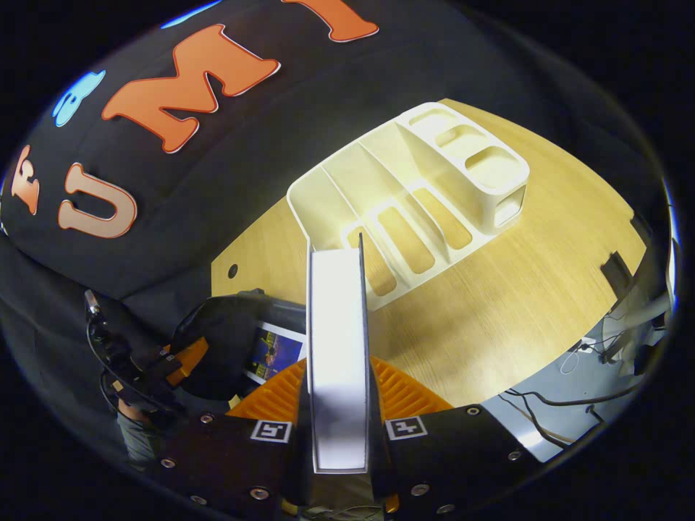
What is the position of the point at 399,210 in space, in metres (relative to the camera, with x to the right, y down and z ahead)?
(0.110, -0.118, 0.469)

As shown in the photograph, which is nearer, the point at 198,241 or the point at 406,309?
the point at 406,309

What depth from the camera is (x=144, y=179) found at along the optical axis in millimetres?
392

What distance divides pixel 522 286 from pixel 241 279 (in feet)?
2.368

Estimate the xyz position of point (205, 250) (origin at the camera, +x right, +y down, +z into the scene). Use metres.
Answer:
(-0.518, -0.047, 0.729)

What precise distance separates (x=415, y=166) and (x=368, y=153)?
118 mm

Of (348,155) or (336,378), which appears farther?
(348,155)

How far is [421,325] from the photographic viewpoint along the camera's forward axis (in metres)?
0.358

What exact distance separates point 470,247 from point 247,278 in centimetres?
60.3

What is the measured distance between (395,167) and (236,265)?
0.600 meters

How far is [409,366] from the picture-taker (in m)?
0.338

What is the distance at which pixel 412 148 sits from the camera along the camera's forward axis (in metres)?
0.369

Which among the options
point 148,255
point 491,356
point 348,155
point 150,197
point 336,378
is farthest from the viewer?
point 148,255

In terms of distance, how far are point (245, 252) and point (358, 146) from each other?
0.546 m

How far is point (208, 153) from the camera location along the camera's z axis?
45.2cm

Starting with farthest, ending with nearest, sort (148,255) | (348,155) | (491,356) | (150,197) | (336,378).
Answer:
(148,255) > (150,197) > (348,155) > (491,356) > (336,378)

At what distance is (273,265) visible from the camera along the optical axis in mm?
615

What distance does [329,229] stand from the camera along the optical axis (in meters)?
0.475

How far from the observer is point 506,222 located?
0.315 m

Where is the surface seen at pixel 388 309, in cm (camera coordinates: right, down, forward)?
(7.4, 9.8, 40.0)

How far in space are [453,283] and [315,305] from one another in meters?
0.304

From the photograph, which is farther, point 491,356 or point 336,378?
point 491,356

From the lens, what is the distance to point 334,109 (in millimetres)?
492
